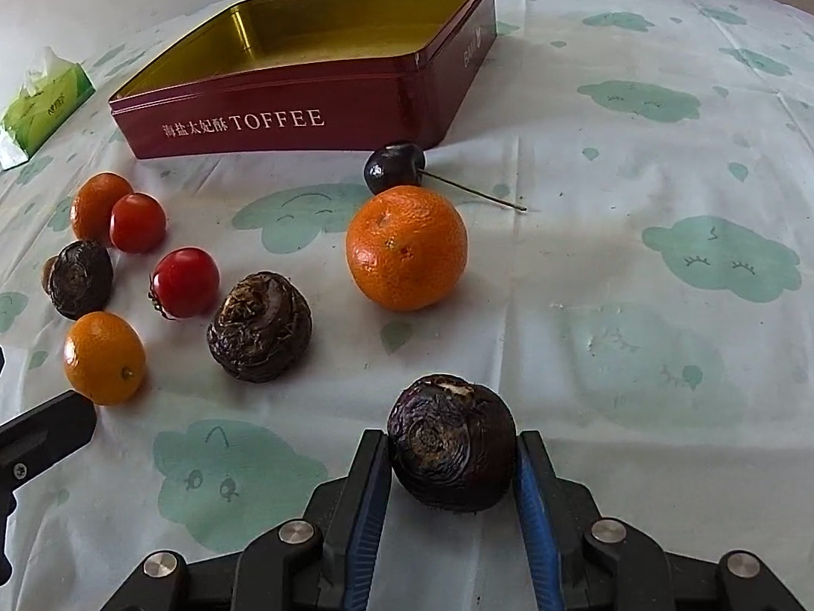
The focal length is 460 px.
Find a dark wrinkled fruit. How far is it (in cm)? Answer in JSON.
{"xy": [451, 432], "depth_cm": 10.7}
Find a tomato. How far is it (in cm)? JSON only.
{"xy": [184, 283], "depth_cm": 15.6}
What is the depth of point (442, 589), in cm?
10.9
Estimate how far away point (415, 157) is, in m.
0.182
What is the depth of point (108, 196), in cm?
18.5
